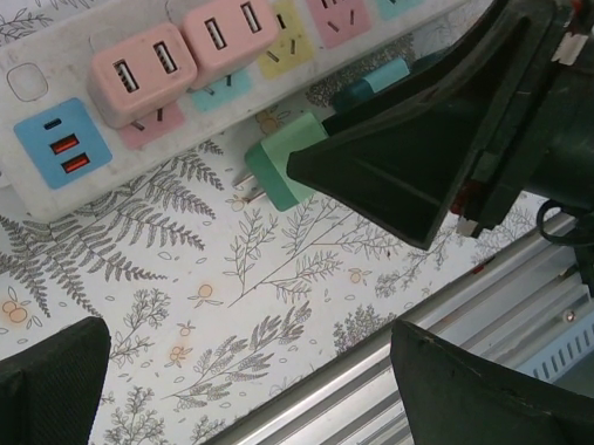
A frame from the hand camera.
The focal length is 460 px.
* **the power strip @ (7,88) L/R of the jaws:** left
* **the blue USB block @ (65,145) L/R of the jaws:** left
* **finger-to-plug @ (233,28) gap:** 12.9 cm
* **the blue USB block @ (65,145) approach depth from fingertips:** 10.5 cm
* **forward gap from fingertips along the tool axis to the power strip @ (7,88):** 11.5 cm
